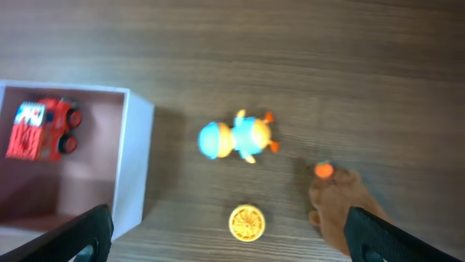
### Suppose the yellow disc is centered in the frame; which way should the camera turn to center the truck instead, left or right?
Left

### Which of the gripper's sides, right or left, faces the truck from the wrist camera's view?
Left

